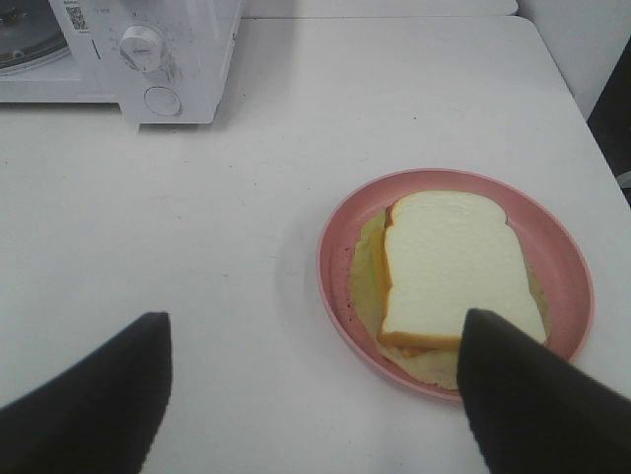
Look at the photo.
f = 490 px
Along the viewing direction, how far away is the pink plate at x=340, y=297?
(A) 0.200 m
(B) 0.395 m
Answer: (B) 0.395 m
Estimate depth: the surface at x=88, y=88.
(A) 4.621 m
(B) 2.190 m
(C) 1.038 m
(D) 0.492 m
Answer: (D) 0.492 m
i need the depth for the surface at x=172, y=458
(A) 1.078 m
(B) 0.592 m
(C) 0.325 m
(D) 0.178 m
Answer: (C) 0.325 m
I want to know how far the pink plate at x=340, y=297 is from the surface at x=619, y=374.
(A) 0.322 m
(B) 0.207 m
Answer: (B) 0.207 m
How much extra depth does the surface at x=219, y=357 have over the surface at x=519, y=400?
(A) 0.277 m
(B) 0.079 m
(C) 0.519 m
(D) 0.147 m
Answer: (A) 0.277 m
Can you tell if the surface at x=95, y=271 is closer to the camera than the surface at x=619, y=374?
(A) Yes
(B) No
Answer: (B) No
